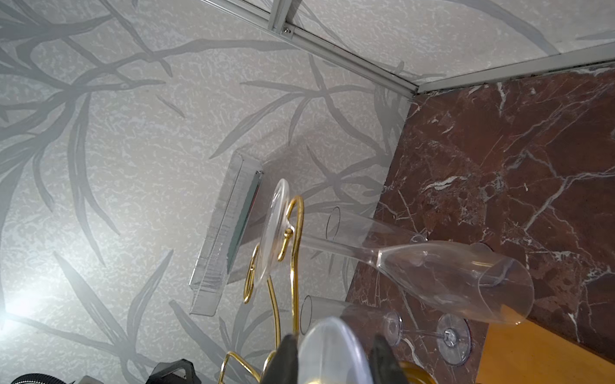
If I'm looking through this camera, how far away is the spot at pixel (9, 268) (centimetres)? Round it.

Around 72 centimetres.

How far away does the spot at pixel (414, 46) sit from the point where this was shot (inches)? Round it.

22 inches from the camera.

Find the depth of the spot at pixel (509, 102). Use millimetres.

That's 447 millimetres.

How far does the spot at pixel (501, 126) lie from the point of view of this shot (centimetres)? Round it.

It's 45 centimetres away.

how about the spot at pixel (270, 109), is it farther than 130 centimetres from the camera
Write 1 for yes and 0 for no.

0

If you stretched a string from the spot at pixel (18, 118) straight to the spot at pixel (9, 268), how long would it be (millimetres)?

Somewhere around 318 millimetres.

